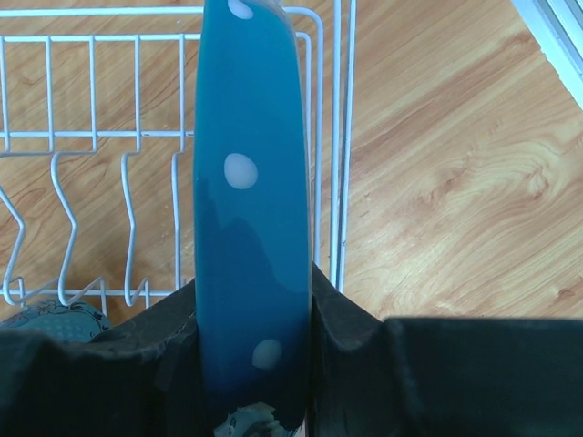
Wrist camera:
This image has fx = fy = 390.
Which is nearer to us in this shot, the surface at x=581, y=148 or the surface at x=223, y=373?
the surface at x=223, y=373
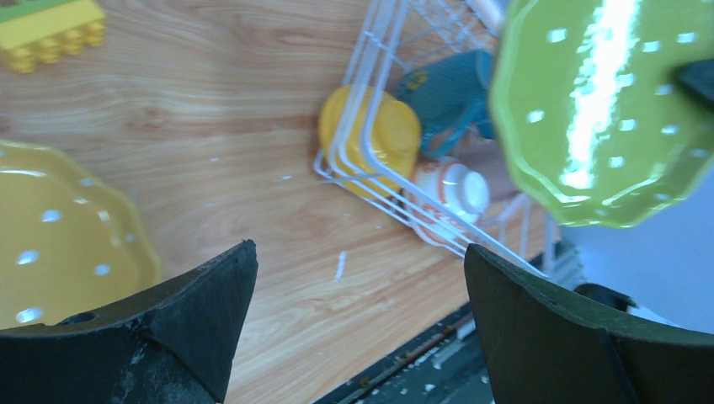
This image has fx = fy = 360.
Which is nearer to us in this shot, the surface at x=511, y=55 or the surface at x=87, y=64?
the surface at x=511, y=55
